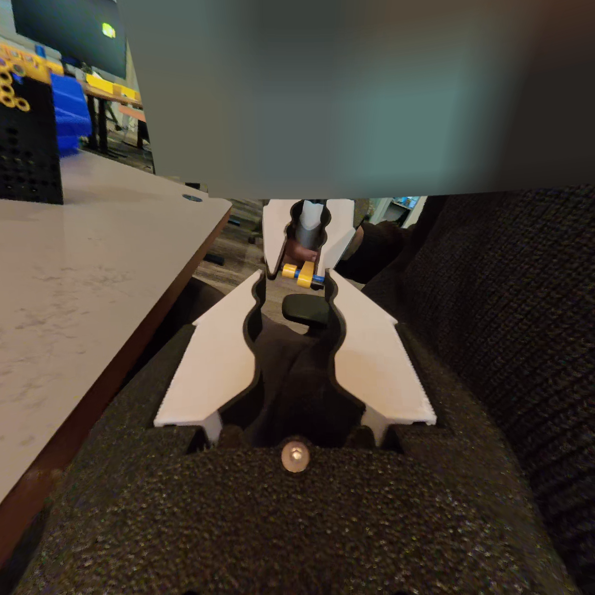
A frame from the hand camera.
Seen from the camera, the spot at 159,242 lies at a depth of 26.8 cm.
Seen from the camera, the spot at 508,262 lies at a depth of 15.0 cm.
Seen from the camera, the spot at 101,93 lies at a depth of 266.5 cm.
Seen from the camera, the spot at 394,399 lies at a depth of 6.8 cm.
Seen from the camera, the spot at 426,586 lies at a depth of 3.7 cm.
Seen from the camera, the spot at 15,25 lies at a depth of 376.3 cm.
